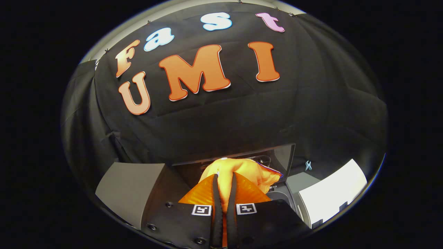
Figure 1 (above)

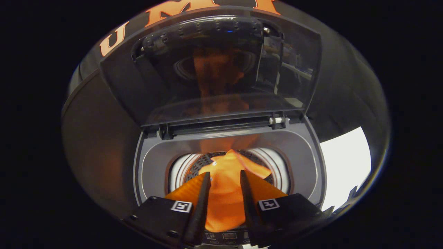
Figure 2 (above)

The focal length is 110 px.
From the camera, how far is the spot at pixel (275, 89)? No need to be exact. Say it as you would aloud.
eight inches

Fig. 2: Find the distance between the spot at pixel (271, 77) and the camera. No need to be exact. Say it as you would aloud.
seven inches

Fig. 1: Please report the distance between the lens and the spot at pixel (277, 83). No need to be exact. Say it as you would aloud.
twenty-four inches

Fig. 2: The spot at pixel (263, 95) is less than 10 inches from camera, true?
yes

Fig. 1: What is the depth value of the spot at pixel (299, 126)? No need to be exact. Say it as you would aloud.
thirty inches

